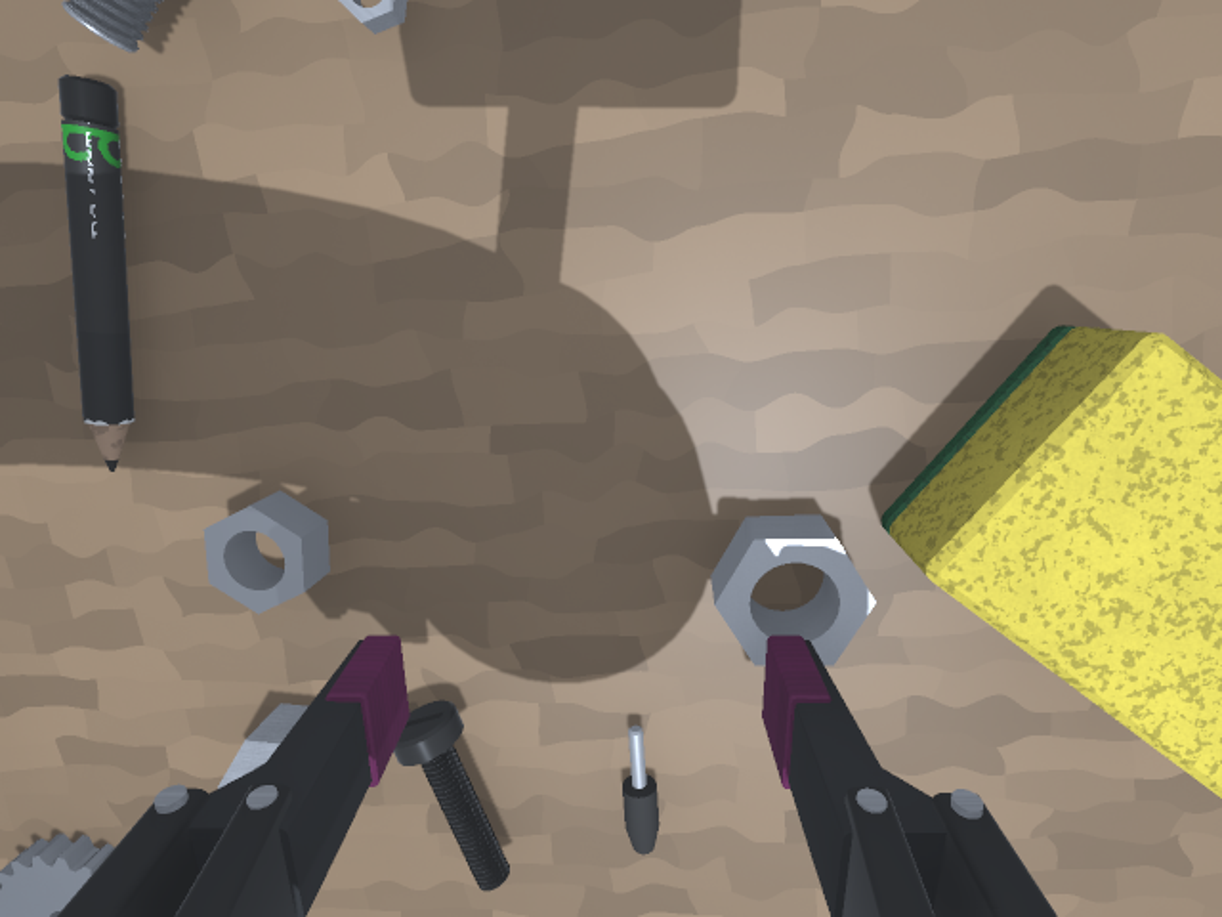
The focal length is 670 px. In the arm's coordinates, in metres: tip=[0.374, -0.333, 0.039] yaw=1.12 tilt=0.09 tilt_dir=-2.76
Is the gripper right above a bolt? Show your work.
Bolt: pixel (453, 788)
Spot straight below the gripper: (594, 630)
Error right in the picture ≈ -0.037 m
Error up in the picture ≈ -0.042 m
Picture right, in the arm's axes = (cos(yaw), sin(yaw)) = (cos(1.12), sin(1.12)) = (0.436, 0.900)
Picture up, in the arm's axes = (-sin(yaw), cos(yaw)) = (-0.900, 0.436)
Move = error right · picture right + error up · picture up = -0.037 · (0.436, 0.900) + (-0.042) · (-0.900, 0.436) = (0.022, -0.052) m
Goal = tip + move = (0.374, -0.333) + (0.022, -0.052) = (0.396, -0.385) m
Length of the move = √(0.022² + (-0.052)²) = 0.056 m
Lined up (within 0.02 m)? 0.056 ≥ 0.02, so no
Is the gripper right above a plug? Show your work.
Plug: pixel (640, 797)
Spot straight below the gripper: (594, 630)
Error right in the picture ≈ 0.014 m
Error up in the picture ≈ -0.044 m
Picture right, in the arm's axes = (cos(yaw), sin(yaw)) = (cos(1.12), sin(1.12)) = (0.436, 0.900)
Picture up, in the arm's axes = (-sin(yaw), cos(yaw)) = (-0.900, 0.436)
Move = error right · picture right + error up · picture up = 0.014 · (0.436, 0.900) + (-0.044) · (-0.900, 0.436) = (0.046, -0.007) m
Goal = tip + move = (0.374, -0.333) + (0.046, -0.007) = (0.420, -0.340) m
Length of the move = √(0.046² + (-0.007)²) = 0.047 m
Lined up (within 0.02 m)? 0.047 ≥ 0.02, so no
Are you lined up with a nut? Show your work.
Nut: pixel (810, 619)
Spot straight below the gripper: (594, 630)
Error right in the picture ≈ 0.056 m
Error up in the picture ≈ 0.009 m
Picture right, in the arm's axes = (cos(yaw), sin(yaw)) = (cos(1.12), sin(1.12)) = (0.436, 0.900)
Picture up, in the arm's axes = (-sin(yaw), cos(yaw)) = (-0.900, 0.436)
Move = error right · picture right + error up · picture up = 0.056 · (0.436, 0.900) + 0.009 · (-0.900, 0.436) = (0.016, 0.054) m
Goal = tip + move = (0.374, -0.333) + (0.016, 0.054) = (0.390, -0.279) m
Length of the move = √(0.016² + 0.054²) = 0.056 m
Lined up (within 0.02 m)? 0.056 ≥ 0.02, so no
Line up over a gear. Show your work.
Gear: pixel (48, 875)
Spot straight below the gripper: (594, 630)
Error right in the picture ≈ -0.171 m
Error up in the picture ≈ -0.086 m
Picture right, in the arm's axes = (cos(yaw), sin(yaw)) = (cos(1.12), sin(1.12)) = (0.436, 0.900)
Picture up, in the arm's axes = (-sin(yaw), cos(yaw)) = (-0.900, 0.436)
Move = error right · picture right + error up · picture up = -0.171 · (0.436, 0.900) + (-0.086) · (-0.900, 0.436) = (0.003, -0.191) m
Goal = tip + move = (0.374, -0.333) + (0.003, -0.191) = (0.377, -0.524) m
Length of the move = √(0.003² + (-0.191)²) = 0.191 m
Lined up to begin with (within 0.02 m)? 0.191 ≥ 0.02, so no
